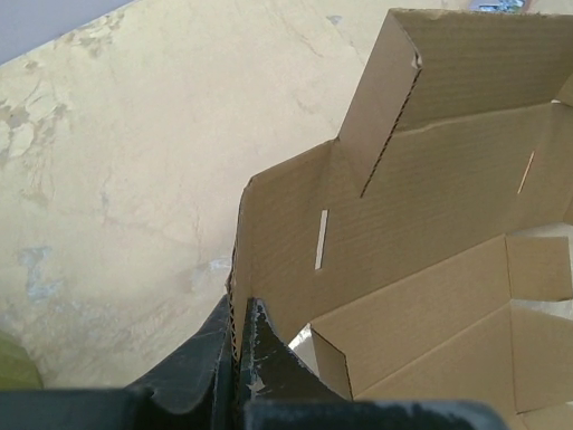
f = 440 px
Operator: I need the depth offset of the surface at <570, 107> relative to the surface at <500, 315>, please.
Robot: -4.2cm.
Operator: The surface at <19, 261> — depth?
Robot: 38.2cm.
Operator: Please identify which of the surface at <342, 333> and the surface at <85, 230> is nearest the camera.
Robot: The surface at <342, 333>.
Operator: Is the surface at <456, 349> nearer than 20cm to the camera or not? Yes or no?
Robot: No.
